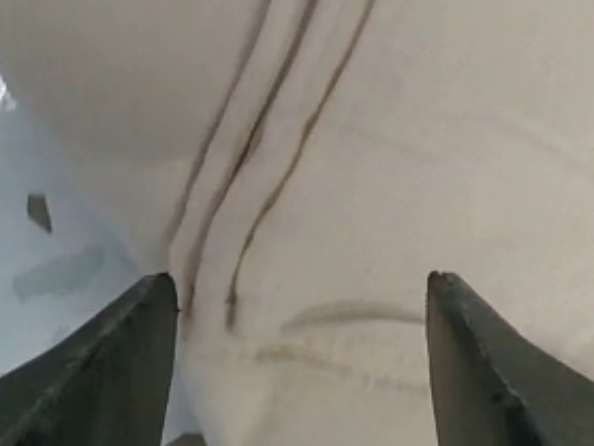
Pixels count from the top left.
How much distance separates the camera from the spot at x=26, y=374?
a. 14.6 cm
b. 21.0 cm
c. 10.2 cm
c.

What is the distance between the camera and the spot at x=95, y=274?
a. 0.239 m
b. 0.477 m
a.

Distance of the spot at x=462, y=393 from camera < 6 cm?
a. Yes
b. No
b.

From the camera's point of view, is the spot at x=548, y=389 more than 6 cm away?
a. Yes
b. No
a.

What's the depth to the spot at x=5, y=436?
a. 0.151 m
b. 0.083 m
b.

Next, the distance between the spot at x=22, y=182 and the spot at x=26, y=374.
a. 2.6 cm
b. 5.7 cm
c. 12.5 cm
c.

